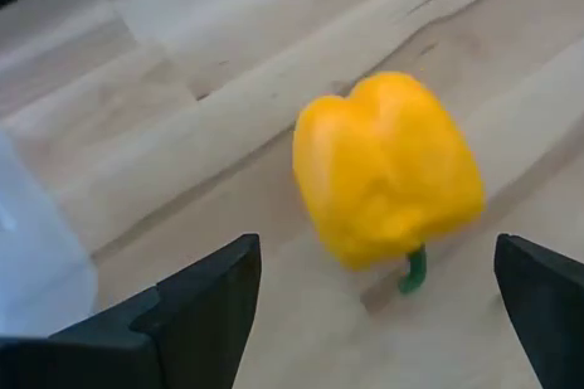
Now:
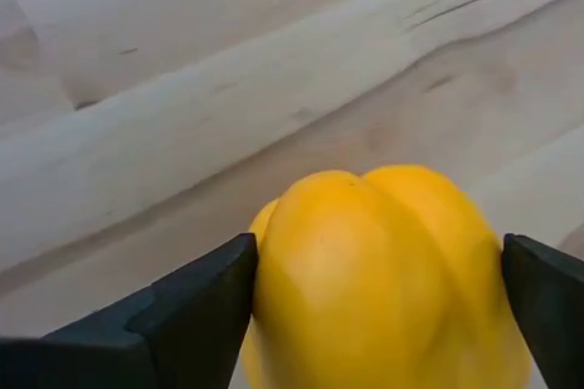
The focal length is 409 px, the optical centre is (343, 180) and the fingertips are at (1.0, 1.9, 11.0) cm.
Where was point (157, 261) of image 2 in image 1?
[254, 190]
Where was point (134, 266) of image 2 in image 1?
[240, 195]
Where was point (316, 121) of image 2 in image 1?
[346, 87]
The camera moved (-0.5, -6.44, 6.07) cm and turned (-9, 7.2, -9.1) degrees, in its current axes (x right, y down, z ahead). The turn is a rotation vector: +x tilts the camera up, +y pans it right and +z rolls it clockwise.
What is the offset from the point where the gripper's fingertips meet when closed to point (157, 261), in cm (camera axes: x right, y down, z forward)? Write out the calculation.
Match in image 1: (254, 190)
Lens distortion: small
Without the rotation = (254, 190) rotated by (9, -7.2, 9.1) degrees = (202, 106)
Shift in y = 106 - 261 = -155 px
Pixels from centre = 106 - 180 = -74 px
Depth = (focal length · move down - pixels from centre · move ahead) / shift = (409 · (-6.44) - (-74) · 6.07) / (-155) = (-2633.96 - (-449.18)) / (-155) = -2184.78 / (-155) = 14.1 cm
Right of the camera = (x - centre x) · depth / focal length = (157 - 343) · 14.1 / 409 = -6.4 cm
Down from the camera = (y - centre y) · depth / focal length = (261 - 180) · 14.1 / 409 = 2.8 cm
Offset = (right, down, depth) - fingertips = (-6.4, 2.8, 14.1) - (1.0, 1.9, 11.0) = (-7.4, 0.9, 3.1) cm
Would closing now pinch that exact spot? no
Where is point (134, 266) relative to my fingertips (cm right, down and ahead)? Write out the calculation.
Match in image 1: (240, 195)
Lens distortion: small
Without the rotation = (240, 195) rotated by (9, -7.2, 9.1) degrees = (186, 108)
Shift in y = 108 - 266 = -158 px
Pixels from centre = 108 - 180 = -72 px
Depth = (focal length · move down - pixels from centre · move ahead) / shift = (409 · (-6.44) - (-72) · 6.07) / (-158) = (-2633.96 - (-437.04)) / (-158) = -2196.92 / (-158) = 13.9 cm
Right of the camera = (x - centre x) · depth / focal length = (134 - 343) · 13.9 / 409 = -7.1 cm
Down from the camera = (y - centre y) · depth / focal length = (266 - 180) · 13.9 / 409 = 2.9 cm
Offset = (right, down, depth) - fingertips = (-7.1, 2.9, 13.9) - (1.0, 1.9, 11.0) = (-8.1, 1.0, 2.9) cm
Would closing now pinch that exact spot? no
